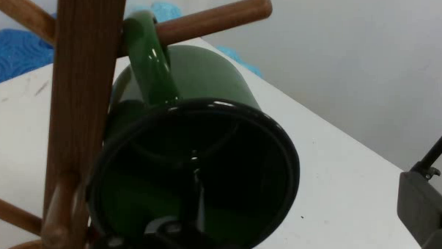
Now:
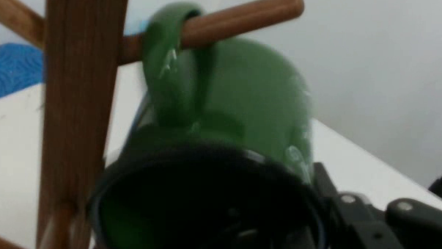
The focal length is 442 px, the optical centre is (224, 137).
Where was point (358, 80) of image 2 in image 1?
[347, 66]
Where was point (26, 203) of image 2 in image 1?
[29, 181]
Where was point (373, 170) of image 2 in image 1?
[355, 152]
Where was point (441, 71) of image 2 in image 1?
[426, 58]
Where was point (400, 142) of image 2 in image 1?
[386, 126]
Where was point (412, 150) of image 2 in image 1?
[397, 135]
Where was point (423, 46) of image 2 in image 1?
[409, 34]
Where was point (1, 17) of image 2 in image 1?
[19, 17]
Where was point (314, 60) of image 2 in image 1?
[304, 47]
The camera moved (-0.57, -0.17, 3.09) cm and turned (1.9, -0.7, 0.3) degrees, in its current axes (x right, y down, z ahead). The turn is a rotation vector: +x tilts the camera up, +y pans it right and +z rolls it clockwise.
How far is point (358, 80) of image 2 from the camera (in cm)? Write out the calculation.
Same point in image 1: (347, 66)
Lens distortion: small
Corrected for the turn = (347, 66) rotated by (-1.9, 0.7, -0.3) degrees = (352, 80)
Shift in x = 352 - 358 = -6 px, too small to triangulate
Estimated depth: about 100.6 cm
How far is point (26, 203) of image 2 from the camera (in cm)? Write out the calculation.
Same point in image 1: (29, 181)
Lens distortion: small
Corrected for the turn = (29, 181) rotated by (-1.9, 0.7, -0.3) degrees = (35, 197)
Shift in x = 35 - 26 = 9 px, too small to triangulate
Estimated depth: about 39.1 cm
